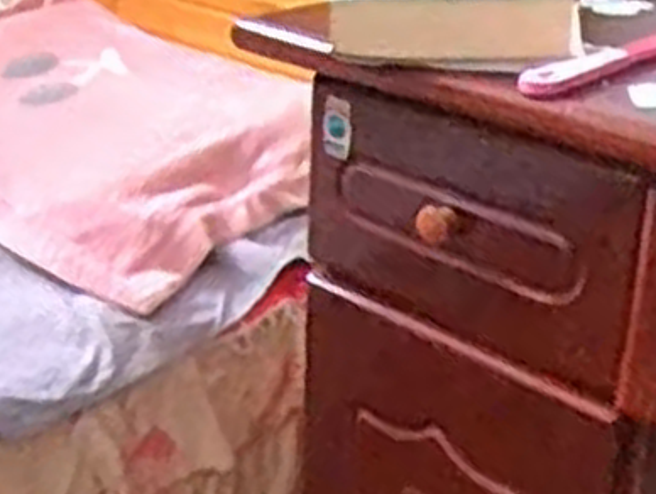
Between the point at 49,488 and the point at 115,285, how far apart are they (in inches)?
7.69

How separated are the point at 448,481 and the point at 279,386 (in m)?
0.294

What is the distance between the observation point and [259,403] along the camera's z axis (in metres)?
1.212

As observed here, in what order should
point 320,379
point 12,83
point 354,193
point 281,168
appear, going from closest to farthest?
point 354,193, point 320,379, point 281,168, point 12,83

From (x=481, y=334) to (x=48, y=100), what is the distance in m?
0.842

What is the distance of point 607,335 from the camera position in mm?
817

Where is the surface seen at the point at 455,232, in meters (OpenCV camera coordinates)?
(0.087, -0.010, 0.880)

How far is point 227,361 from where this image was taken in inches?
45.82

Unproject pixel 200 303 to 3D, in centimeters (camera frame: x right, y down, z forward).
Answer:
(-11.9, 5.3, 117.1)

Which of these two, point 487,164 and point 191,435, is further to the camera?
point 191,435

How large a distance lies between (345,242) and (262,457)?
0.331 meters

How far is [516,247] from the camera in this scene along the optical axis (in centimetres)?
85.5

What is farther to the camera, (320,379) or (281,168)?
(281,168)

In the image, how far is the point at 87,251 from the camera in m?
1.184

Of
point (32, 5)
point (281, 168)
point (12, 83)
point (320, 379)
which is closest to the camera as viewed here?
point (320, 379)

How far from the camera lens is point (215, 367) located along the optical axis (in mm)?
1157

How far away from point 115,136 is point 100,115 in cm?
9.4

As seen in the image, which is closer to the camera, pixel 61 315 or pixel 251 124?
pixel 61 315

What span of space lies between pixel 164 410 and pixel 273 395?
5.13 inches

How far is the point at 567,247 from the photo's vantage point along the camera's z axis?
83.6 cm

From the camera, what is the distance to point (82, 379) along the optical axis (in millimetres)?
1071

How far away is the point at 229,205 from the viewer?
1.258 m

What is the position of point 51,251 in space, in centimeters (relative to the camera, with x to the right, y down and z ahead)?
(-26.7, 0.4, 120.4)
